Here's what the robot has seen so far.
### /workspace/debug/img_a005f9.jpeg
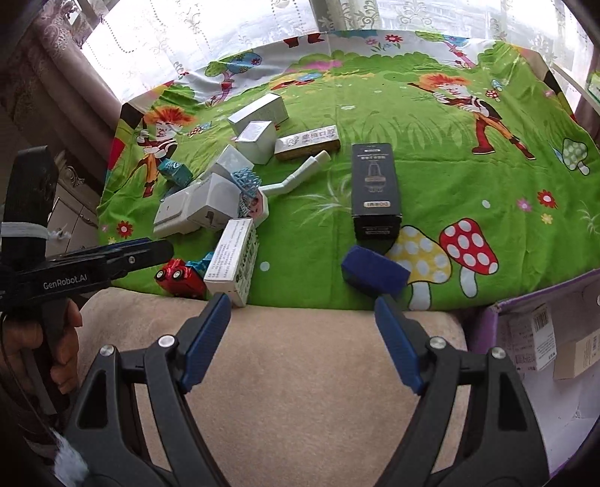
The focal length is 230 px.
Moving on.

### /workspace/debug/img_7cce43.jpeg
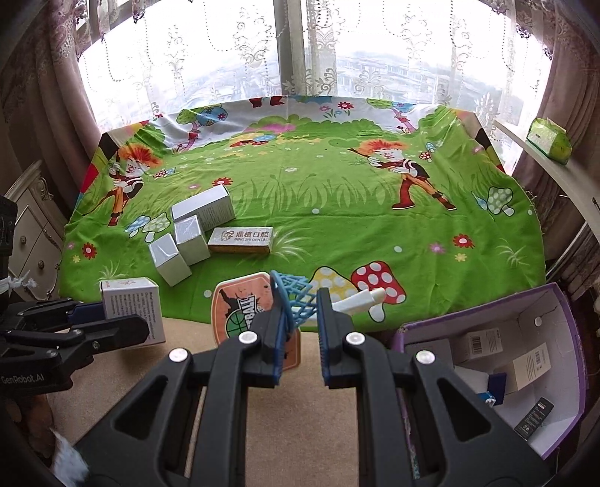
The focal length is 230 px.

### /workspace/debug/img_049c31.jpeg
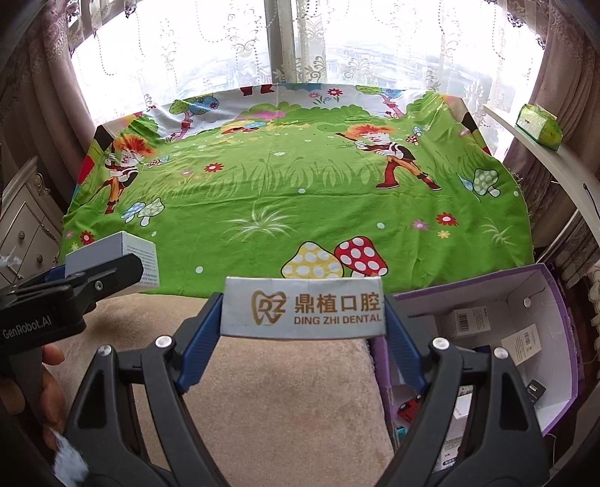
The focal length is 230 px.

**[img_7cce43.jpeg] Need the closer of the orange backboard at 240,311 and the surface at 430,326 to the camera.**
The orange backboard at 240,311.

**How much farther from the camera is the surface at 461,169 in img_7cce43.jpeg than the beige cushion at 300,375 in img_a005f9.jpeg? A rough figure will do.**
261 mm.

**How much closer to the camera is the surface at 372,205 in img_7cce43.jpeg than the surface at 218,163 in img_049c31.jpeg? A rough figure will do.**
82 mm.

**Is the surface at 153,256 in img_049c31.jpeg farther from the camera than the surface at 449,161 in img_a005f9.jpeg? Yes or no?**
No.

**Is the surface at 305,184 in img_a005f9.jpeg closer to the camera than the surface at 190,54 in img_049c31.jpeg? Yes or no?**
Yes.

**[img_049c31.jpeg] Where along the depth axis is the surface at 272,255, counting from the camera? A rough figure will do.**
260 mm.

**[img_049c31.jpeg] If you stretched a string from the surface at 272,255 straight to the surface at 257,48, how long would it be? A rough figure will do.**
650 mm.

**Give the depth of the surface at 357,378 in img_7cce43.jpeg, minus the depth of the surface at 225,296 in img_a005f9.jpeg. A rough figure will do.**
-43 mm.

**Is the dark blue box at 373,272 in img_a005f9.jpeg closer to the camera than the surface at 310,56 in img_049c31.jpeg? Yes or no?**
Yes.

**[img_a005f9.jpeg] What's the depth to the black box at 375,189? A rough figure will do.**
173 mm.

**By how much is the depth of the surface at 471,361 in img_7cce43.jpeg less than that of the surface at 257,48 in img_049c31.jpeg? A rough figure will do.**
311 mm.

